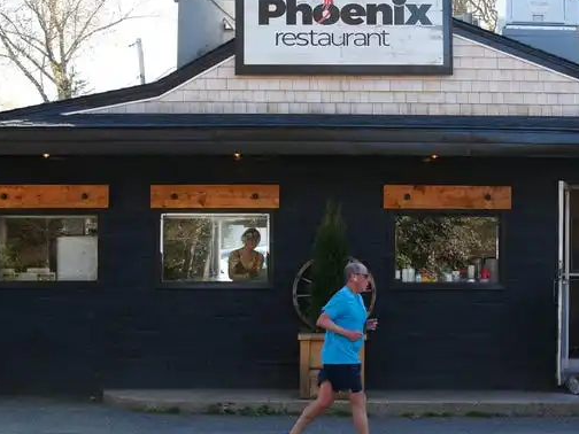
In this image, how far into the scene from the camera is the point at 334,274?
10556mm

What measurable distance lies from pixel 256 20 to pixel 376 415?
4.81 meters

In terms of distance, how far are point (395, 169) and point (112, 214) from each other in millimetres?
3407

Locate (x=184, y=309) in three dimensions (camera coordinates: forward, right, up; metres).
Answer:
(11.37, -1.24, -1.09)

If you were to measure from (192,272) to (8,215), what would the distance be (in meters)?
2.29

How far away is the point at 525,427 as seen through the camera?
32.7ft

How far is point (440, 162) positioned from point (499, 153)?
1.02 m

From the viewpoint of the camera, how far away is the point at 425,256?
11581 mm

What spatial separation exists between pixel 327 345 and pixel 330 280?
2.50 m

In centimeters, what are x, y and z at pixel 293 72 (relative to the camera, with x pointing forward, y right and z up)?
(1144, 5, 172)

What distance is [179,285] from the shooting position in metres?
11.4

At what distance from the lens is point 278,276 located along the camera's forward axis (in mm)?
11368

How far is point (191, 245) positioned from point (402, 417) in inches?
127

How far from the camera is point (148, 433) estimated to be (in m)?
9.45

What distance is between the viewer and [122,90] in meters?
11.4

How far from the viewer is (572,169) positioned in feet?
37.6

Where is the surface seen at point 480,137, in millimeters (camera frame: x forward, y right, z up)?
(10346, 2070, 864)

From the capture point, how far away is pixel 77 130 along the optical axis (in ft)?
34.2
